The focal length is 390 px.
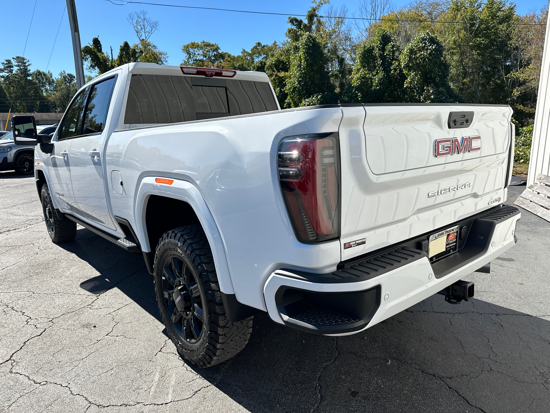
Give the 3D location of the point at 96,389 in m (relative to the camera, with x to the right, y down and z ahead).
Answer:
(-1.11, 1.13, 2.43)

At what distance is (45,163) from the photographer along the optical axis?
5.05 metres

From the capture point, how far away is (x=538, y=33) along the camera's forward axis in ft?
88.7

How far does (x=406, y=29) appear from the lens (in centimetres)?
3816

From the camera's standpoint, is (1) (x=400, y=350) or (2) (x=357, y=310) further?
(1) (x=400, y=350)

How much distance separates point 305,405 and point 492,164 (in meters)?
1.96

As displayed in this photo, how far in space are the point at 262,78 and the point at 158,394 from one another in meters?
3.36

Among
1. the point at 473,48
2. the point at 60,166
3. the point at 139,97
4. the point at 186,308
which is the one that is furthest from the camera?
the point at 473,48

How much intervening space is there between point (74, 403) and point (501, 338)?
291 centimetres

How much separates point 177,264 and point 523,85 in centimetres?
3369

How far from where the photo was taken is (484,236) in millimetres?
2580

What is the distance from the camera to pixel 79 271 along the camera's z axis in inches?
177

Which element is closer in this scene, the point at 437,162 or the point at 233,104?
the point at 437,162

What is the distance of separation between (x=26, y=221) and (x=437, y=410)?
7315 millimetres

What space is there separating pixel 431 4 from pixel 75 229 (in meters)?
45.4

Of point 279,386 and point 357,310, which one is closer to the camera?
point 357,310

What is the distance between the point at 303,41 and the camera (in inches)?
893

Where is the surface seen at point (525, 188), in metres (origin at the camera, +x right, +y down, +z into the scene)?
(5.69, -0.41, 8.94)

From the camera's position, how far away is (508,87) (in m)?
31.5

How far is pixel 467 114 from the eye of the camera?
229 cm

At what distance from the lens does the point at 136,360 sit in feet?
8.91

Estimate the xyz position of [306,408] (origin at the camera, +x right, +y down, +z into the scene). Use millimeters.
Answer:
(179, 1135, 2211)

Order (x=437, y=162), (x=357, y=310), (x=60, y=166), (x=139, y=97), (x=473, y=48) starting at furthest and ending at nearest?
(x=473, y=48), (x=60, y=166), (x=139, y=97), (x=437, y=162), (x=357, y=310)
